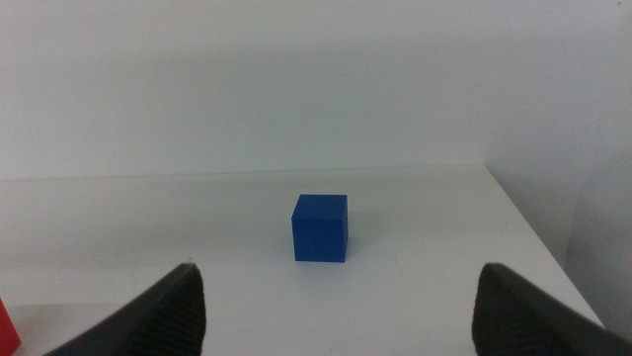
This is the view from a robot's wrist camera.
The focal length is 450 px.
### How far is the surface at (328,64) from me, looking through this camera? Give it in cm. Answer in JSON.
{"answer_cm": 59.1}

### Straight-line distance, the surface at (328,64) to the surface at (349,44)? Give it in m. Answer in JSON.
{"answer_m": 0.037}

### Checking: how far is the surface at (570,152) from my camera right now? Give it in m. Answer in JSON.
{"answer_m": 0.631}

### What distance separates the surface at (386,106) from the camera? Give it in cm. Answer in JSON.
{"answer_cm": 61.4}

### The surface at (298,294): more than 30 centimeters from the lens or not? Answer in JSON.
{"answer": true}

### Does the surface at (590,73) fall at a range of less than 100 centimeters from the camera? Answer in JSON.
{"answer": true}

